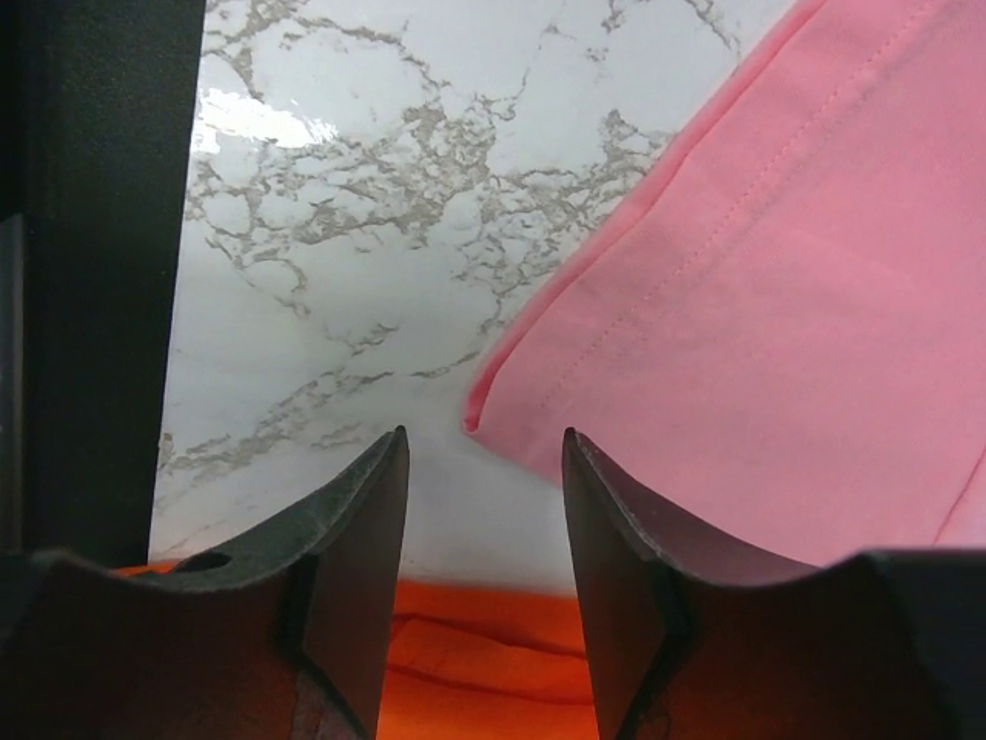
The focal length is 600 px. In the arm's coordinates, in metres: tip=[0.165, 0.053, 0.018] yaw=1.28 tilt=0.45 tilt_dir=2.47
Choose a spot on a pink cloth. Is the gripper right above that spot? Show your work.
Pink cloth: pixel (764, 335)
Spot straight below the gripper: (475, 432)
Offset right in the image ~ 0.078 m
Offset up in the image ~ 0.023 m
Image right, in the arm's axes = (cos(yaw), sin(yaw)) = (cos(1.28), sin(1.28)) = (0.287, 0.958)
Image up, in the arm's axes = (-sin(yaw), cos(yaw)) = (-0.958, 0.287)
Move = offset right * image right + offset up * image up = 0.078 * (0.287, 0.958) + 0.023 * (-0.958, 0.287) = (0.000, 0.081) m
New position = tip + move = (0.165, 0.053) + (0.000, 0.081) = (0.165, 0.134) m
Length of the move = sqrt(0.000**2 + 0.081**2) = 0.081 m
Lined up (within 0.02 m)? 0.081 >= 0.02, so no
